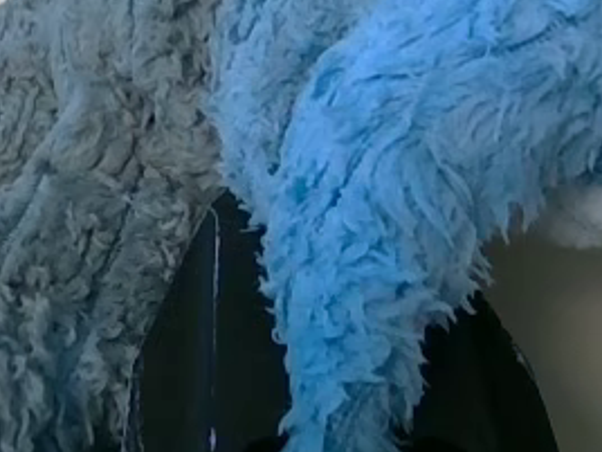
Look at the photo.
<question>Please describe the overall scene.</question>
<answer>The photo is a close view of shaggy, fluffy material, with a bright blue section in the centre and right and a greyer section on the left. Dark, smooth-looking shapes appear beneath and between the fluffy sections. A plain brownish-grey area is visible at the lower right.</answer>
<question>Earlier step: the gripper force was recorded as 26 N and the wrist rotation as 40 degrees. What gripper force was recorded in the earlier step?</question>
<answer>26 N</answer>
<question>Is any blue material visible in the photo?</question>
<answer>Yes, it is.</answer>
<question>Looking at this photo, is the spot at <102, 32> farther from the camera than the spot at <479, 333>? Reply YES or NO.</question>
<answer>YES.</answer>
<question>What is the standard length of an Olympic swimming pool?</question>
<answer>50 metres</answer>
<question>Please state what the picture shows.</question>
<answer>The picture shows a close-up of fluffy blue and grey material above dark shapes, with a plain brownish-grey area at the lower right.</answer>
